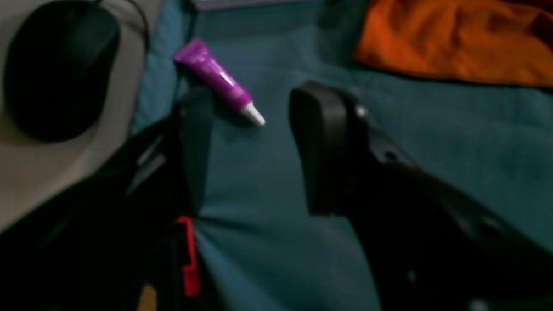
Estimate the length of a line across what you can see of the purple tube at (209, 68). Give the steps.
Real size ≈ 7.1 cm
Opposite edges: (184, 47), (256, 108)
Size in pixels = √((256 - 184)² + (108 - 47)²) = 94 px
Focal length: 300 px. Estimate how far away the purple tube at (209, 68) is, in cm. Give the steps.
Distance from the camera = focal length · real size / size in pixels = 300 · 7.1 / 94 = 22.7 cm
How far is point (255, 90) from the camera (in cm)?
23.0
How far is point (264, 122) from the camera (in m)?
0.22
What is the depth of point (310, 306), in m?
0.21
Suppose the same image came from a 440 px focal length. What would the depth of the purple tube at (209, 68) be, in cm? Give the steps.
Distance from the camera = focal length · real size / size in pixels = 440 · 7.1 / 94 = 33.2 cm
